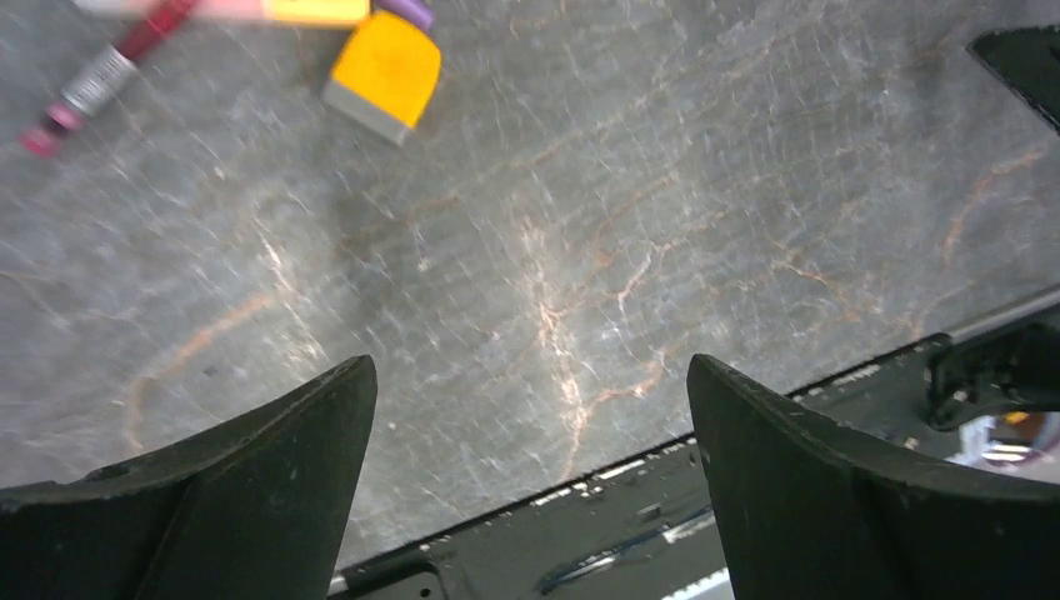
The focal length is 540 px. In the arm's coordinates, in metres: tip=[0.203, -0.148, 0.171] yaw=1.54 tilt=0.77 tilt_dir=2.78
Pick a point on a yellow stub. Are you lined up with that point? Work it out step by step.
Yellow stub: pixel (388, 68)
Where the gripper would land, going straight down: (447, 290)
Gap right in the picture ~ -0.027 m
Gap up in the picture ~ 0.111 m
Picture right, in the arm's axes = (cos(yaw), sin(yaw)) = (cos(1.54), sin(1.54)) = (0.031, 1.000)
Picture up, in the arm's axes = (-sin(yaw), cos(yaw)) = (-1.000, 0.031)
Move = gap right * picture right + gap up * picture up = -0.027 * (0.031, 1.000) + 0.111 * (-1.000, 0.031) = (-0.112, -0.024) m
New position = tip + move = (0.203, -0.148) + (-0.112, -0.024) = (0.091, -0.172) m
Length of the move = sqrt((-0.112)**2 + (-0.024)**2) = 0.115 m
Lined up (within 0.02 m)? 0.115 >= 0.02, so no
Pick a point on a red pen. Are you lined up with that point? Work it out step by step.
Red pen: pixel (100, 80)
Where the gripper would land, going straight down: (447, 290)
Gap right in the picture ~ -0.145 m
Gap up in the picture ~ 0.100 m
Picture right, in the arm's axes = (cos(yaw), sin(yaw)) = (cos(1.54), sin(1.54)) = (0.031, 1.000)
Picture up, in the arm's axes = (-sin(yaw), cos(yaw)) = (-1.000, 0.031)
Move = gap right * picture right + gap up * picture up = -0.145 * (0.031, 1.000) + 0.100 * (-1.000, 0.031) = (-0.104, -0.142) m
New position = tip + move = (0.203, -0.148) + (-0.104, -0.142) = (0.099, -0.290) m
Length of the move = sqrt((-0.104)**2 + (-0.142)**2) = 0.176 m
Lined up (within 0.02 m)? 0.176 >= 0.02, so no
